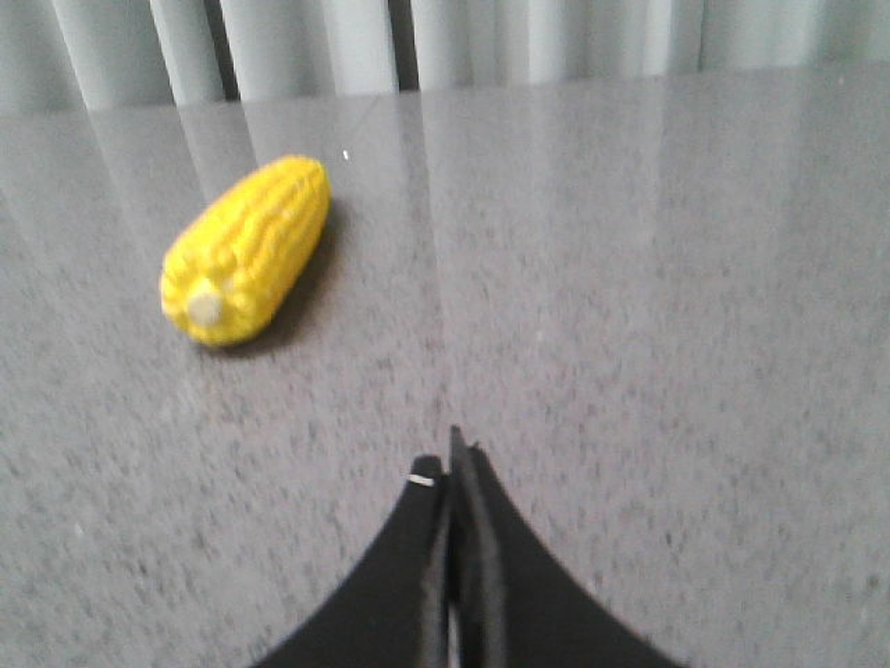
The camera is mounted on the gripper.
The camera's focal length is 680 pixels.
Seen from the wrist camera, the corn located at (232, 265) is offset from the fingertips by 9 cm left.
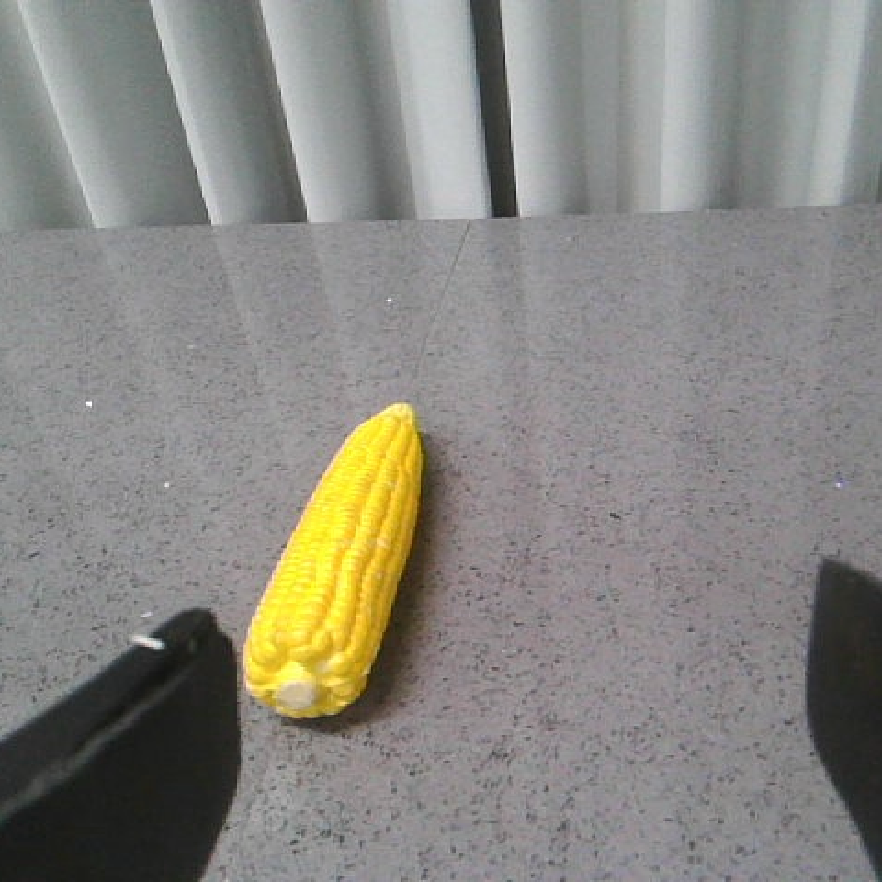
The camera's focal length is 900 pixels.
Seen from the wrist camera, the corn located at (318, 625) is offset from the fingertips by 7 cm left.
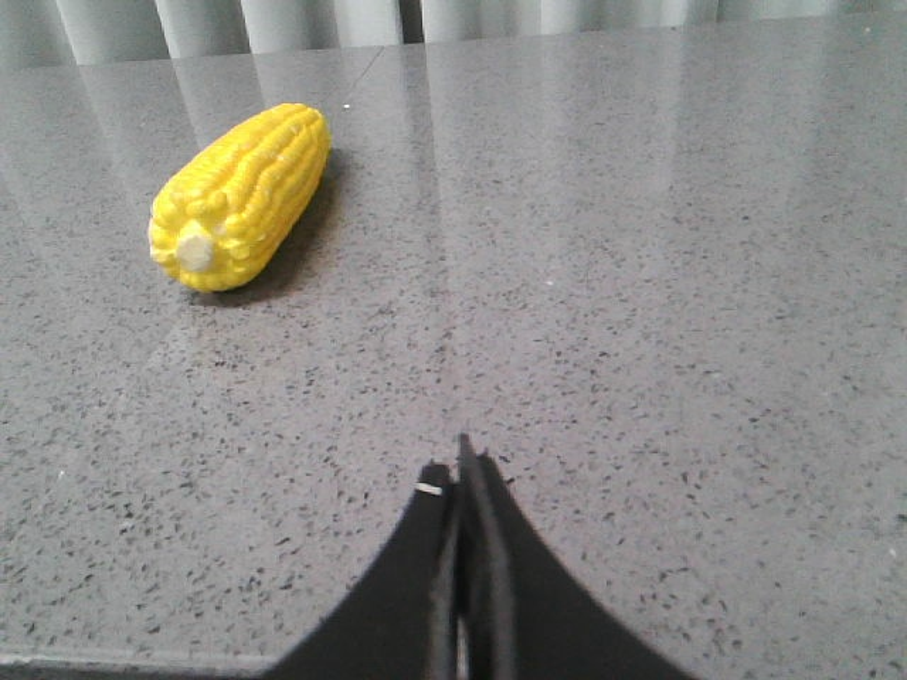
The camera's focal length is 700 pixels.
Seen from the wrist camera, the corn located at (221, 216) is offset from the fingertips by 9 cm left.
